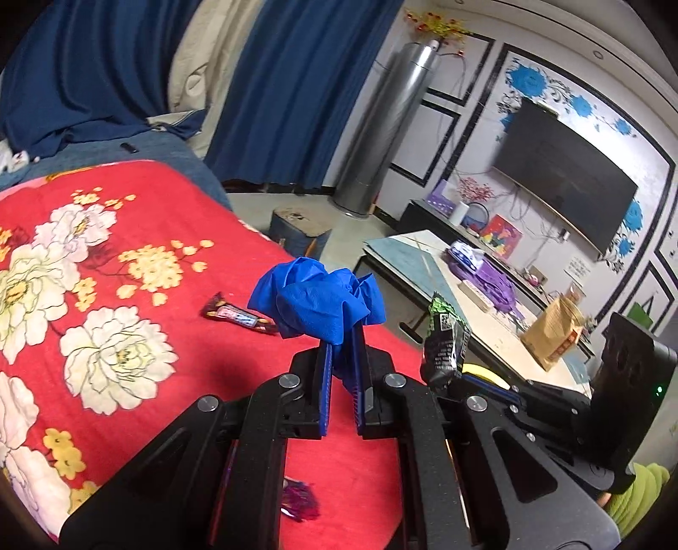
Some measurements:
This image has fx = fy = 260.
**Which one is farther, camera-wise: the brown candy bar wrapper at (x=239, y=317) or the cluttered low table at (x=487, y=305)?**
the cluttered low table

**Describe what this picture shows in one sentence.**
A black gripper holds a crumpled blue item above a red floral cloth with some wrapped snacks nearby, in a room with blue curtains, a cluttered table and a wall-mounted television.

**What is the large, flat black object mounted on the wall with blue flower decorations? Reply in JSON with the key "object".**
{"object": "television"}

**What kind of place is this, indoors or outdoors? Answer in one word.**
Indoors

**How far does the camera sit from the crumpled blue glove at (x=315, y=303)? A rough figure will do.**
0.1 meters

